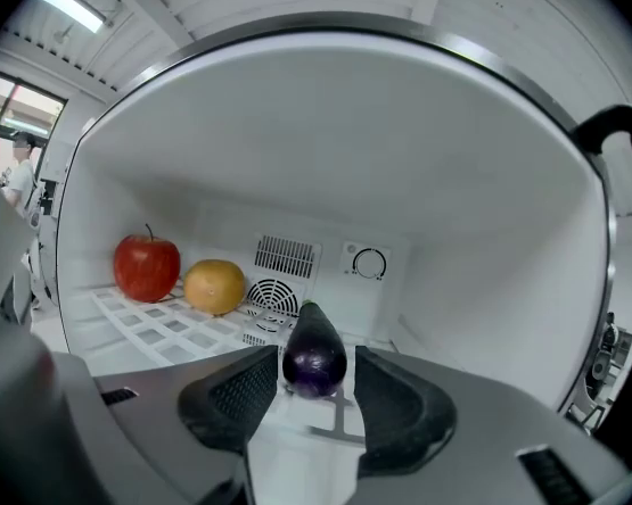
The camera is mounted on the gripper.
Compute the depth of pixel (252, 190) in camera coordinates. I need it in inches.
Approximately 6.8 inches.
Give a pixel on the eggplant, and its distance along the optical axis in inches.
(313, 355), 3.2 inches
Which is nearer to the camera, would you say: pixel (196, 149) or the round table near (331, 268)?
Not visible.
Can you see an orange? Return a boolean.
True
